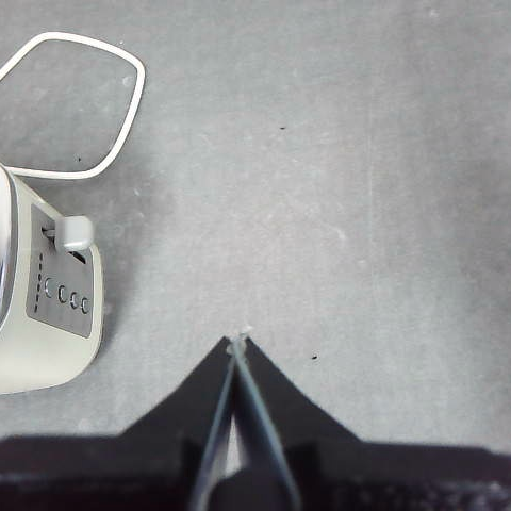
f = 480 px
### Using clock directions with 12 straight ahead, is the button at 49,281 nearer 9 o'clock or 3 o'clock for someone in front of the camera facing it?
3 o'clock

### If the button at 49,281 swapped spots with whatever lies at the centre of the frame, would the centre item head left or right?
Left

